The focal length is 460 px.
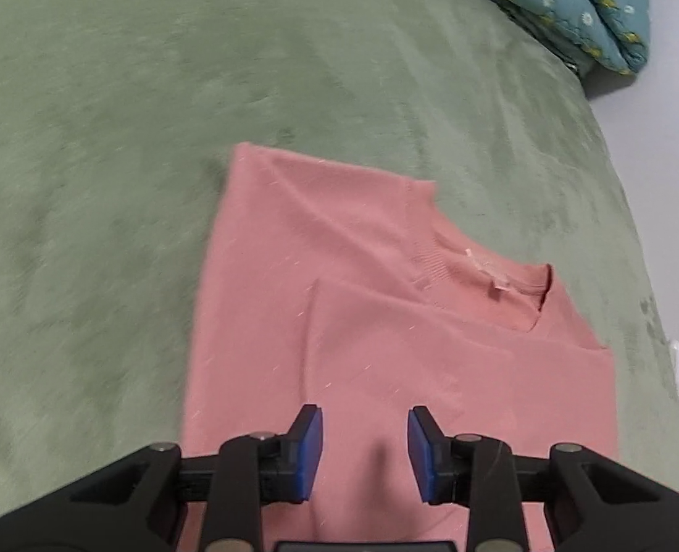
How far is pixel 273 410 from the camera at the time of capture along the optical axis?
178mm

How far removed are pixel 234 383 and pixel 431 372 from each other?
0.351 feet

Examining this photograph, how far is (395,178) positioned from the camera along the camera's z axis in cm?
26.8

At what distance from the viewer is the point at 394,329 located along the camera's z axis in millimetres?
226

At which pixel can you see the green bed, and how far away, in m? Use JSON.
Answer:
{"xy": [91, 105], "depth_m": 0.186}

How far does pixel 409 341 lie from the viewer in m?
0.229

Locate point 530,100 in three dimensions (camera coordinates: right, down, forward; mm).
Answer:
(279, -266, 604)

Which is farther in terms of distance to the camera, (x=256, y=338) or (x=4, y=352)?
(x=256, y=338)

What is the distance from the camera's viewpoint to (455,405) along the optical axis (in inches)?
9.15

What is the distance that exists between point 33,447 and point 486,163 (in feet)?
1.339

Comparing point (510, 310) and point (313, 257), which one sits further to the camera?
point (510, 310)

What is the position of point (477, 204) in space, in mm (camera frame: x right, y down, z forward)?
(113, -60, 362)

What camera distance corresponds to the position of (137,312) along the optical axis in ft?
0.557

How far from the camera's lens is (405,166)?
317mm

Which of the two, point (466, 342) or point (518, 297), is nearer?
point (466, 342)

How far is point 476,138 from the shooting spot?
1.360ft

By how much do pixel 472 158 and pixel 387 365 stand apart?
0.249 meters

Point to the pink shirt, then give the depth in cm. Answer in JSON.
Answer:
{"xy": [368, 327], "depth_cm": 21.8}

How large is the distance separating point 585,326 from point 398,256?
253 mm
